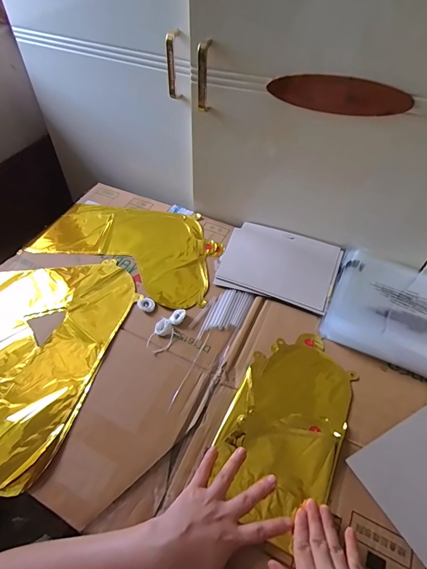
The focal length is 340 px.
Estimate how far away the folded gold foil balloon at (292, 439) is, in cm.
47.6
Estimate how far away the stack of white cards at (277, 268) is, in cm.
64.2
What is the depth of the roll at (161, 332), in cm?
54.9
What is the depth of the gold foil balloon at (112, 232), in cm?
70.1
